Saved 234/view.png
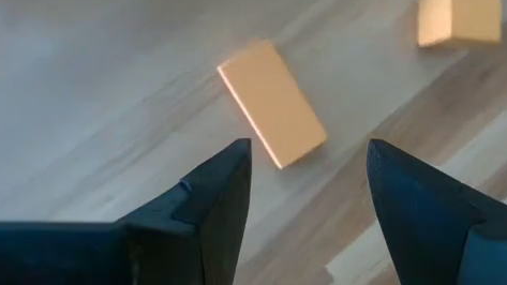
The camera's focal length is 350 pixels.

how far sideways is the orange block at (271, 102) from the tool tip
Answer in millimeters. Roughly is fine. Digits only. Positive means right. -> -16
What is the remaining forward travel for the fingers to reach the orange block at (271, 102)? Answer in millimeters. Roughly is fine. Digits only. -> 68
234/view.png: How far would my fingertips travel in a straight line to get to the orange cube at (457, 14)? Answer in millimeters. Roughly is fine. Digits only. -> 123
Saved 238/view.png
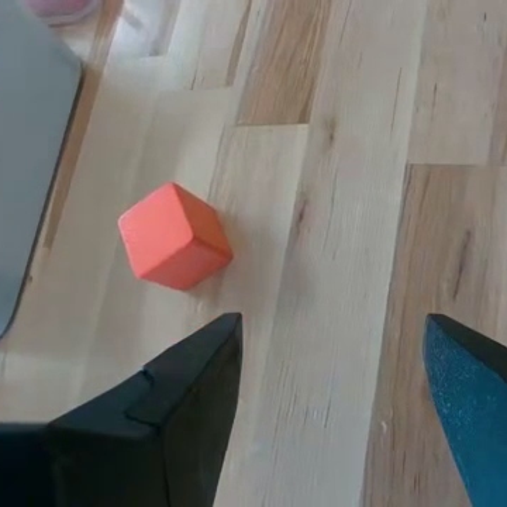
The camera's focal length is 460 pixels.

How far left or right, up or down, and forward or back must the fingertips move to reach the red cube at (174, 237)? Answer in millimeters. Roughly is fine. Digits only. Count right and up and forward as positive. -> (-58, +3, +70)
